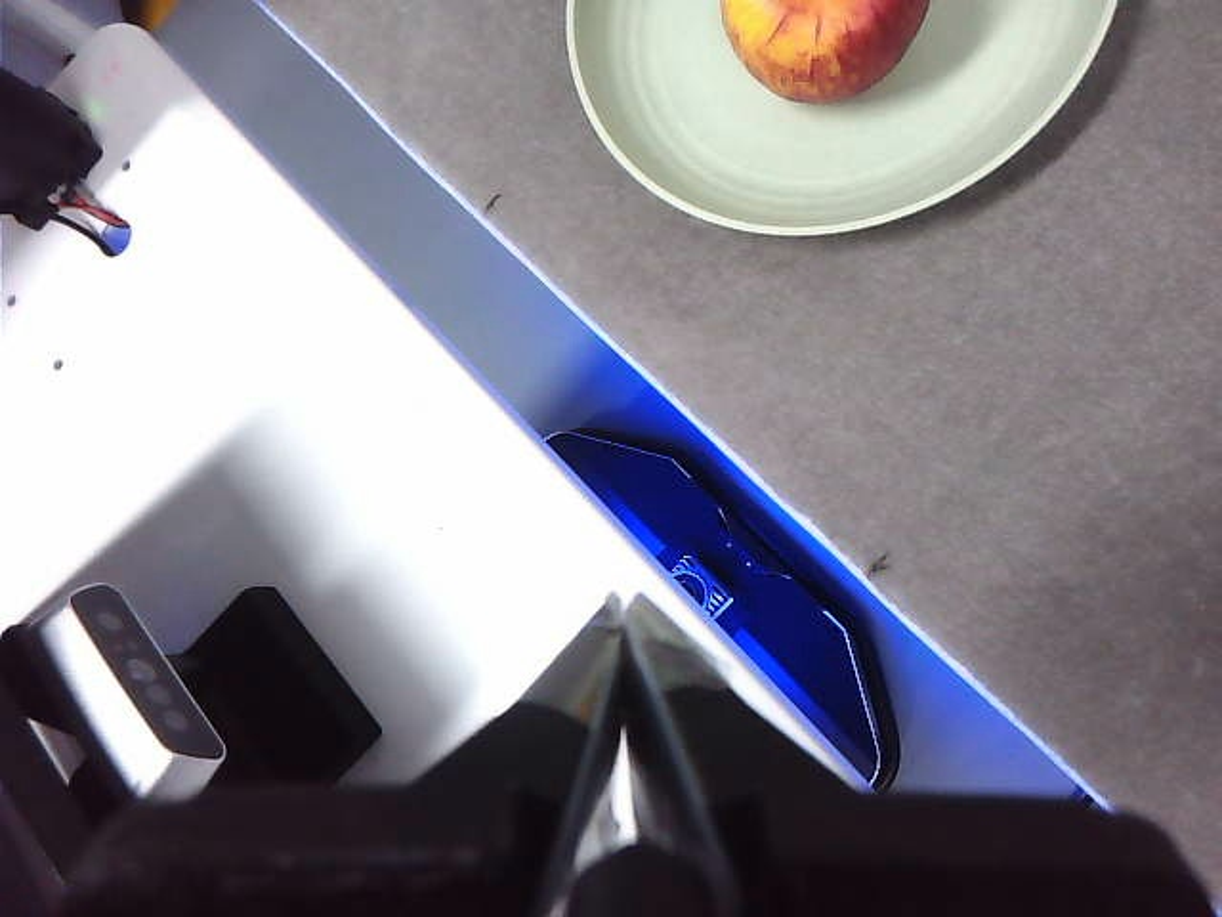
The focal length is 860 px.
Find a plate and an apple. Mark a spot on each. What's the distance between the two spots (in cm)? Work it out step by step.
Plate: at (739, 157), depth ~ 34.0 cm
Apple: at (812, 48), depth ~ 29.3 cm
Gap across the image ~ 2.7 cm
Depth gap = 34.0 - 29.3 = 4.7 cm
Distance = sqrt(gap across the image**2 + depth gap**2) = sqrt(2.7**2 + 4.7**2) = 5.4 cm
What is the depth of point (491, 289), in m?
1.250
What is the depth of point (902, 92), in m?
0.326
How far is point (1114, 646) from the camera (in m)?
0.285
